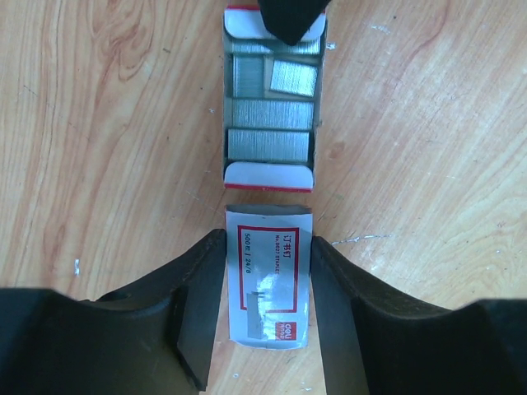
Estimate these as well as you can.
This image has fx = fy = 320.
From the viewpoint of this photo, the red label at column 286, row 329 is 14.9 centimetres away.
The TCP must translate sideways to align with the red label at column 286, row 329, by 1.0 centimetres right.
The box at column 268, row 236 is located 1.3 centimetres from the end effector's fingertips.
